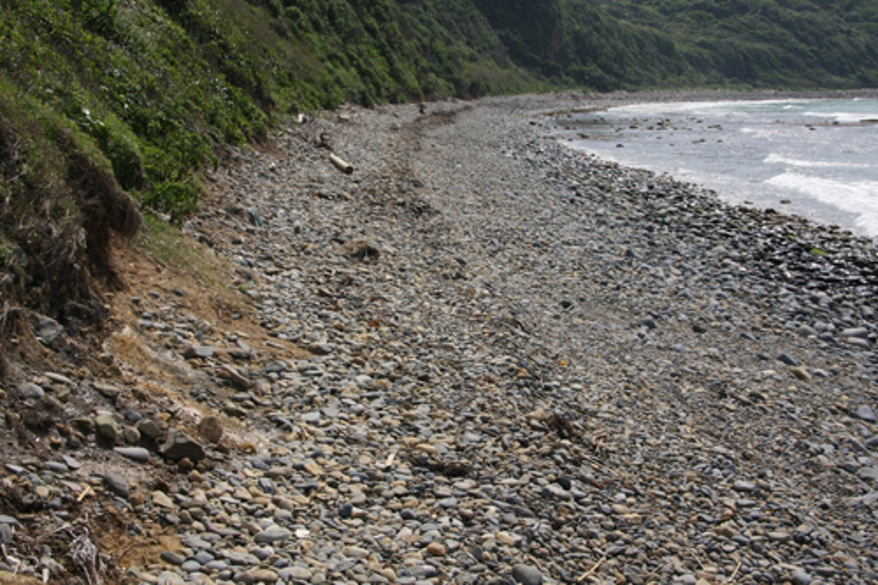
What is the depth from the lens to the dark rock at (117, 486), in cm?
394.2
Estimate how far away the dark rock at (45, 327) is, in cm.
478.1
